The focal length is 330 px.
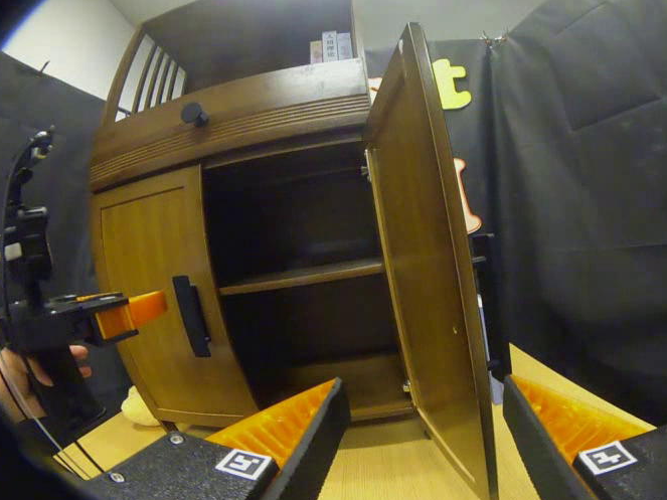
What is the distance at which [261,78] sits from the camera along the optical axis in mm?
482

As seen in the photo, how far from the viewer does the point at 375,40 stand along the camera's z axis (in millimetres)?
1228

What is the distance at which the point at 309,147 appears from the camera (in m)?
0.48

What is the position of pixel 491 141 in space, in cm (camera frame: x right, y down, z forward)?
(58.4, -48.0, 106.4)

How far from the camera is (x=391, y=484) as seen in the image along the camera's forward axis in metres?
0.37

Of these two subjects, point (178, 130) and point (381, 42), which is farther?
point (381, 42)

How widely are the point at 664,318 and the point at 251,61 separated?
4.405ft

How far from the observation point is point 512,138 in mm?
944

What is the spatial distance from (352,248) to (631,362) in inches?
30.87

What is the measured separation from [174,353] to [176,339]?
34mm

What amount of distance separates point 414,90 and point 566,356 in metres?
0.94

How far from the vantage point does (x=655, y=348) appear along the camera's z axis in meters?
0.42

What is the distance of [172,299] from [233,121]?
1.110 feet

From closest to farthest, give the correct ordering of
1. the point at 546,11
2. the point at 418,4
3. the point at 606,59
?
the point at 606,59
the point at 546,11
the point at 418,4

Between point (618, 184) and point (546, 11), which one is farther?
point (546, 11)

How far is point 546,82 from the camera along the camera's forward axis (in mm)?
724

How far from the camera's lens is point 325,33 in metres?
0.72

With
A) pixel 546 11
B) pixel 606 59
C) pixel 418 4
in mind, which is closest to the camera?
pixel 606 59

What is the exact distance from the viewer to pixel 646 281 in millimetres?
456

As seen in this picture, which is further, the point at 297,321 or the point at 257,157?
the point at 297,321

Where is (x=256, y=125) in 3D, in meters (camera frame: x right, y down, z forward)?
(-0.134, -0.218, 0.474)

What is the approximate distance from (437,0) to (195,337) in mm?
1879

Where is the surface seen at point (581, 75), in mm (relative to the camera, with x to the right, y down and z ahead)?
(638, -557, 565)
